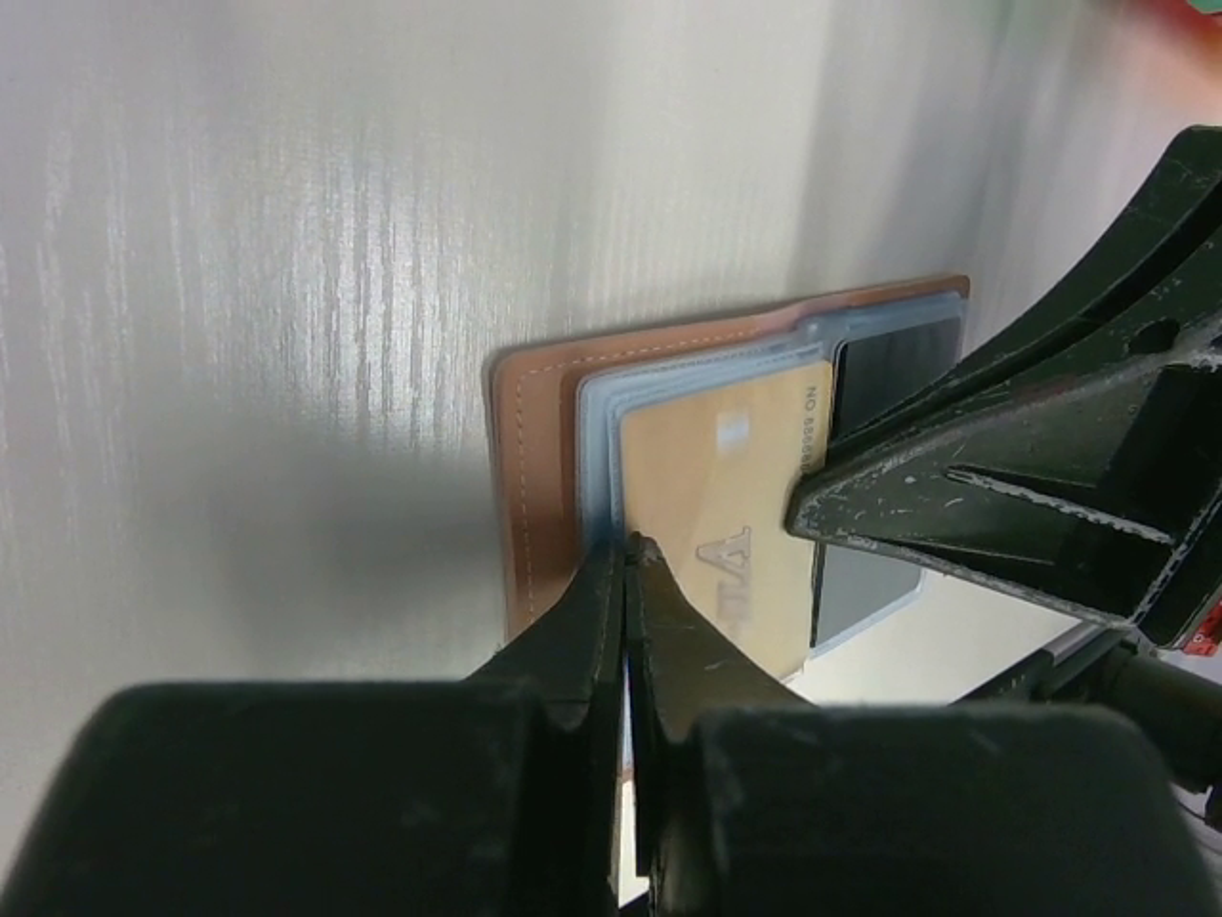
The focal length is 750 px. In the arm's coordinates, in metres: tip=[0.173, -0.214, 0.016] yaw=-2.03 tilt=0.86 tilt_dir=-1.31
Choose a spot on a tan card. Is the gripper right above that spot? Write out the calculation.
Tan card: at (715, 459)
Spot straight below the gripper: (602, 543)
Gap right in the picture ~ 0.022 m
Gap up in the picture ~ 0.016 m
Picture right, in the arm's axes = (cos(yaw), sin(yaw)) = (cos(-2.03), sin(-2.03)) = (-0.443, -0.896)
Picture up, in the arm's axes = (-sin(yaw), cos(yaw)) = (0.896, -0.443)
Move = gap right * picture right + gap up * picture up = 0.022 * (-0.443, -0.896) + 0.016 * (0.896, -0.443) = (0.005, -0.027) m
New position = tip + move = (0.173, -0.214) + (0.005, -0.027) = (0.178, -0.241) m
Distance to move = sqrt(0.005**2 + (-0.027)**2) = 0.027 m
Lined up (within 0.02 m)? 0.027 >= 0.02, so no
